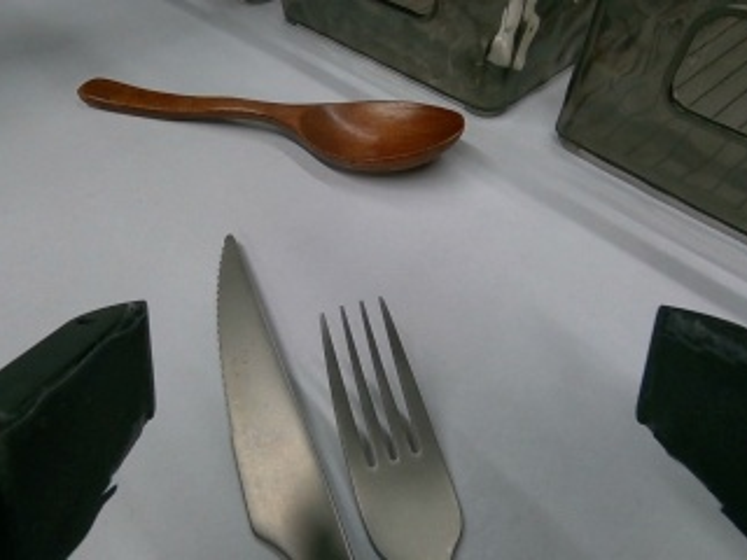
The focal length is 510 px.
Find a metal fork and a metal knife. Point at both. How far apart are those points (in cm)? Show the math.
Metal fork: at (400, 474), depth ~ 12.4 cm
Metal knife: at (283, 484), depth ~ 12.4 cm
Difference across the image ~ 2.9 cm
Depth difference = 12.4 - 12.4 = 0.0 cm
Total distance = sqrt(difference across the image**2 + depth difference**2) = sqrt(2.9**2 + 0.0**2) = 2.9 cm
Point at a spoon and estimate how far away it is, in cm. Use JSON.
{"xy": [379, 136], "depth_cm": 19.1}
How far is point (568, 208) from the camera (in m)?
0.180
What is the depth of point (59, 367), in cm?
6.1
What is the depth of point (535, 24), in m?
0.194
